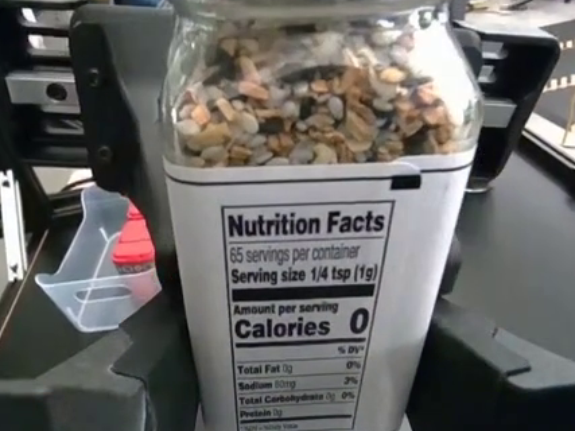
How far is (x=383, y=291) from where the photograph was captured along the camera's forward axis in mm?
73

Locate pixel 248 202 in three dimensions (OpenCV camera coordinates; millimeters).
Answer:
(-6, -2, 63)

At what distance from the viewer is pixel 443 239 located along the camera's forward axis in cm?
7.1

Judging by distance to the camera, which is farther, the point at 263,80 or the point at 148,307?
the point at 148,307

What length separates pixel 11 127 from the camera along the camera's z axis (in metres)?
0.136

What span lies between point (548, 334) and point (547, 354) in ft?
1.326

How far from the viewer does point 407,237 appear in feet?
0.224

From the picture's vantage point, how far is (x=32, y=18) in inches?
4.91

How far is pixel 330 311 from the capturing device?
0.074 metres

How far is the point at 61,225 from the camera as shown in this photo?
63.2 cm

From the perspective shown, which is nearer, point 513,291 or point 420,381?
point 420,381

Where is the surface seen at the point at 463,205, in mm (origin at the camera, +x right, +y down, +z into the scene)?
(225, -13, 576)

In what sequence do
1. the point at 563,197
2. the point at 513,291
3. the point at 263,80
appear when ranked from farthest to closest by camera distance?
the point at 563,197, the point at 513,291, the point at 263,80

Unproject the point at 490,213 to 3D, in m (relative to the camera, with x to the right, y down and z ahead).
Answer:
(0.250, -0.003, 0.556)

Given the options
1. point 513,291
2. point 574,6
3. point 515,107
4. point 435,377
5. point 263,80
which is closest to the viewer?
point 263,80

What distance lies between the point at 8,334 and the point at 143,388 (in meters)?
0.521

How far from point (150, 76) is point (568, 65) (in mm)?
3532

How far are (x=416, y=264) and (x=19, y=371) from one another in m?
0.493

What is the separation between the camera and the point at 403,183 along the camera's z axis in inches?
2.50

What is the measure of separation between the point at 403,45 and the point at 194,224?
0.127 feet

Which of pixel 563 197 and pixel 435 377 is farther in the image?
pixel 563 197

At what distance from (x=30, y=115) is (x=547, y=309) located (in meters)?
0.461

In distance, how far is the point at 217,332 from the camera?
0.075 m
